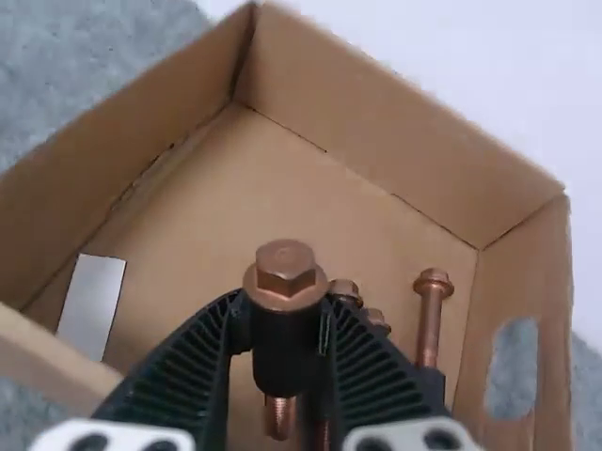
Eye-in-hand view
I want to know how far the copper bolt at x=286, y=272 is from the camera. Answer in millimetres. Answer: Depth: 107 mm.
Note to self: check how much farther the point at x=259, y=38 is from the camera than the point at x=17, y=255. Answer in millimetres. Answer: Around 87 mm deeper.
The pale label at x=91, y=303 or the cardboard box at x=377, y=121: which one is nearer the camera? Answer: That would be the pale label.
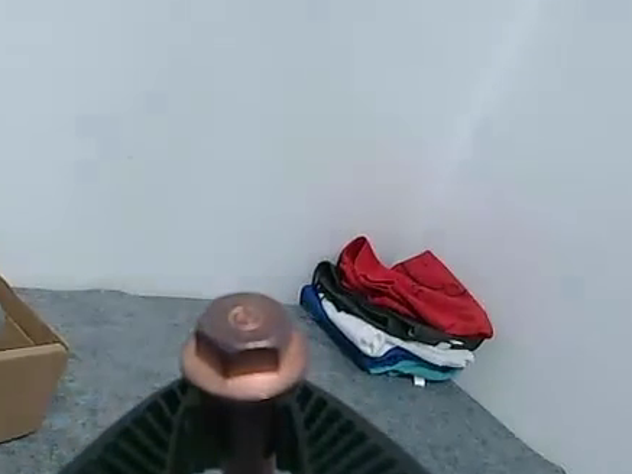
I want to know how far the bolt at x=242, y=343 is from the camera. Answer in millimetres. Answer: Depth: 109 mm.
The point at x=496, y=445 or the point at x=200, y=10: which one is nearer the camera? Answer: That would be the point at x=200, y=10.
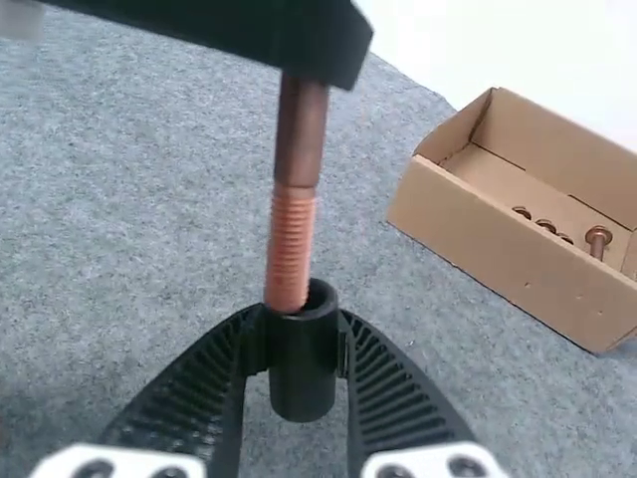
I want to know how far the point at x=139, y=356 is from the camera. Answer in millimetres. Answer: Depth: 254 mm.
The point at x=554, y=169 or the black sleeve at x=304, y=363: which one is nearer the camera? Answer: That would be the black sleeve at x=304, y=363.
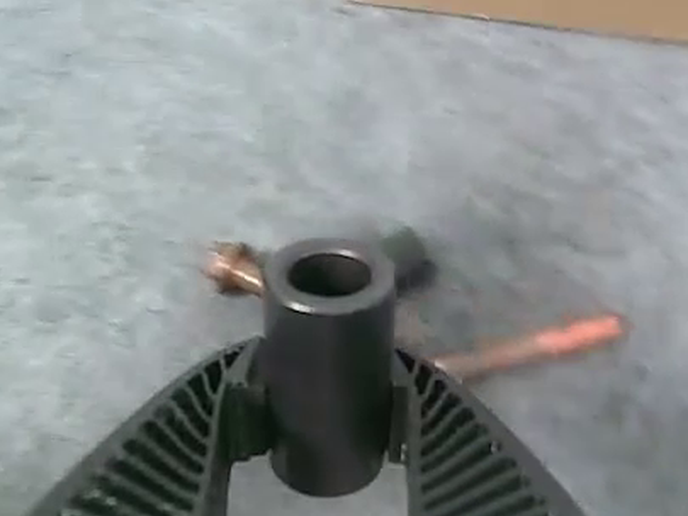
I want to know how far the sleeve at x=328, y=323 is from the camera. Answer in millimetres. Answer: Depth: 110 mm.
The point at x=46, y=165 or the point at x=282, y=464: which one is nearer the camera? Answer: That would be the point at x=282, y=464.
